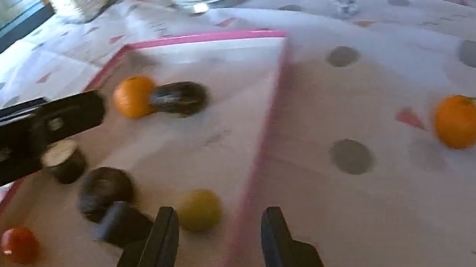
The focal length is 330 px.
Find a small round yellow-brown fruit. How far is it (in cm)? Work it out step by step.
Location: (198, 209)
Edge pixels: (194, 189), (203, 230)
Span in the image = sqrt((203 - 194)**2 + (230 - 189)**2) = 42 px
True span ~ 2.5 cm
Depth = focal length * true span / span in the image = 330 * 2.5 / 42 = 19.6 cm
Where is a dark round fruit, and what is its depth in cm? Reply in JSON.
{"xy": [104, 185], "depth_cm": 20.3}
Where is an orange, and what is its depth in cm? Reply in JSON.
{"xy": [458, 121], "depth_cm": 17.0}
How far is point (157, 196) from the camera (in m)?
0.217
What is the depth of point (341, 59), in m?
0.276
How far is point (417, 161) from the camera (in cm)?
18.9
